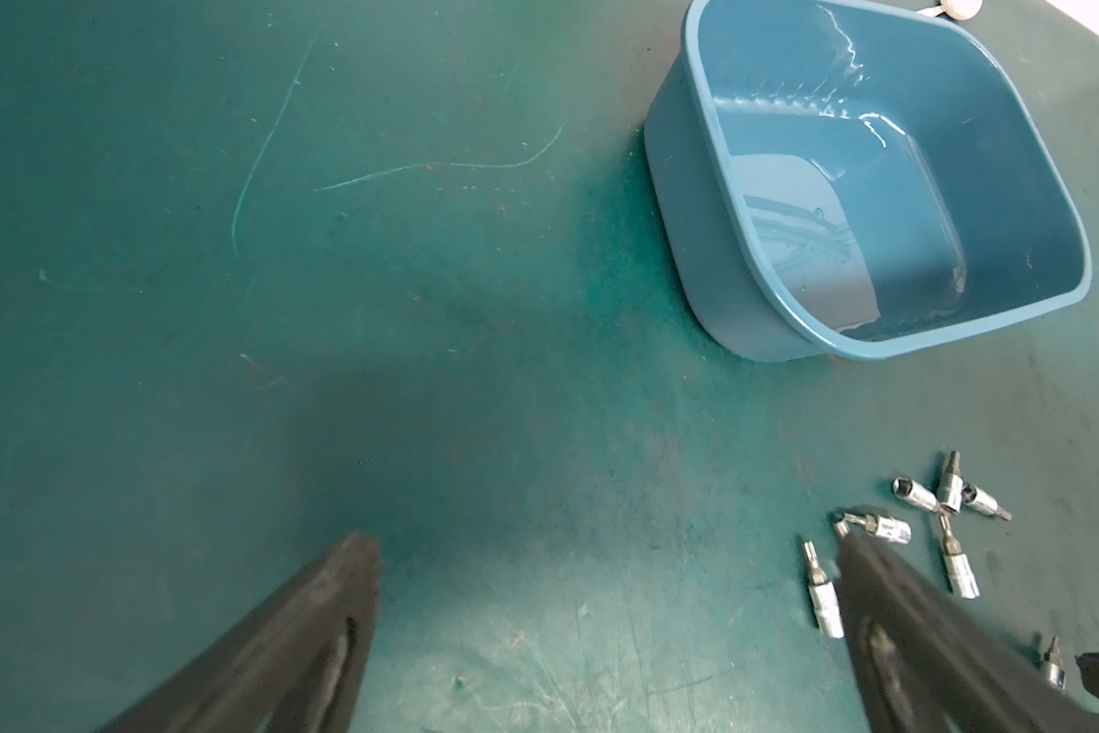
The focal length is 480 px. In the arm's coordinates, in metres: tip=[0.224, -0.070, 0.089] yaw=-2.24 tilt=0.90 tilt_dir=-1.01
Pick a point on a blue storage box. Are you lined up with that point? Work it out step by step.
Blue storage box: at (875, 224)
Spot straight below the gripper: (521, 535)
Offset right in the picture ≈ 0.201 m
Offset up in the picture ≈ 0.150 m
Picture right, in the arm's axes = (cos(yaw), sin(yaw)) = (cos(-2.24), sin(-2.24)) = (-0.620, -0.784)
Picture up, in the arm's axes = (-sin(yaw), cos(yaw)) = (0.784, -0.620)
Move = offset right × picture right + offset up × picture up = 0.201 × (-0.620, -0.784) + 0.150 × (0.784, -0.620) = (-0.007, -0.251) m
Goal = tip + move = (0.224, -0.070) + (-0.007, -0.251) = (0.217, -0.321) m
Distance to move = √((-0.007)² + (-0.251)²) = 0.251 m
Lined up (within 0.02 m)? 0.251 ≥ 0.02, so no
